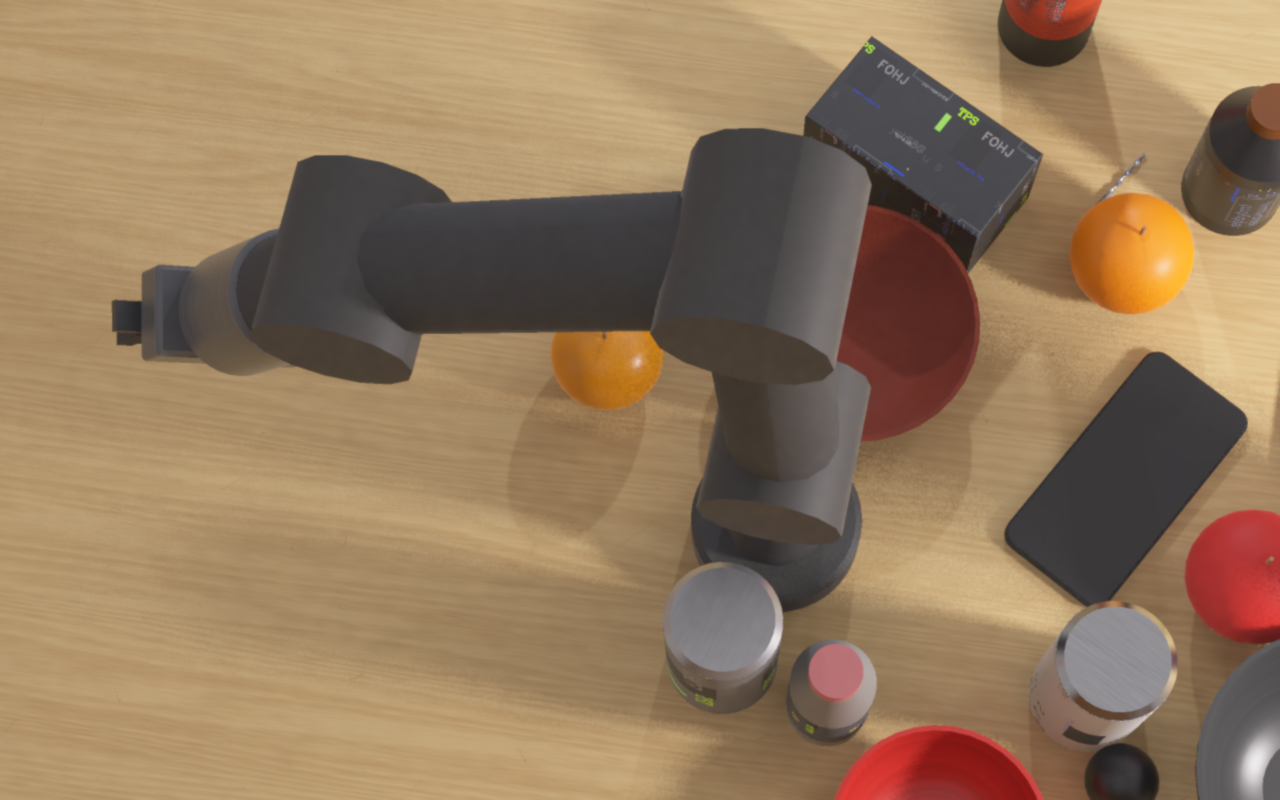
[request] Distance of the bottle near (830,692) relative to the spot at (913,217)? Report lengths in m. Leave out the unit.
[reply] 0.32
[request] For this image, determine the depth of the phone near (1125,479). Report lengths in m. Leave out the unit.
[reply] 1.44
[request] Looking at this photo, what's the depth of the spot at (775,664)? Report lengths in m. Leave out the unit.
[reply] 1.36
[request] How far would I have to move to get from the can near (722,637) to the phone near (1125,479) in a straight line? Report lengths in m. Leave out the unit.
[reply] 0.29
[request] What is the depth value of the can near (722,637)? Report lengths in m. Leave out the unit.
[reply] 1.30
